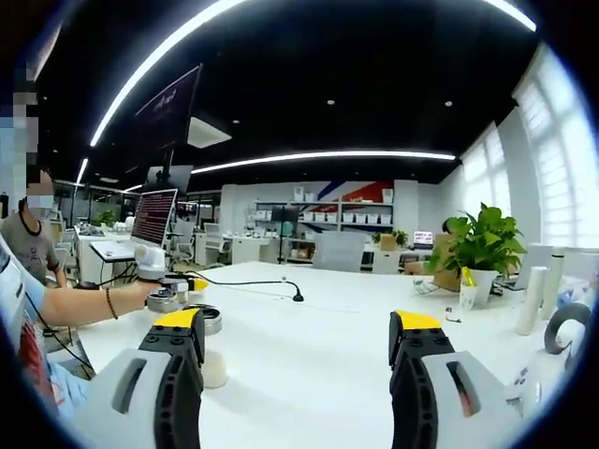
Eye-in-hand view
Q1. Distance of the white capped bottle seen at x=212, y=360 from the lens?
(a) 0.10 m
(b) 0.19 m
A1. (b)

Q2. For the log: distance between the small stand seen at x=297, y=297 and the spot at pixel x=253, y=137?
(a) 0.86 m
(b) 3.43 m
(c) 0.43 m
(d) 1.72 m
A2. (b)

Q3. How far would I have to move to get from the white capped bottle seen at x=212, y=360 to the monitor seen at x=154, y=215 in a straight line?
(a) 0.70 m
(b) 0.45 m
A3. (a)

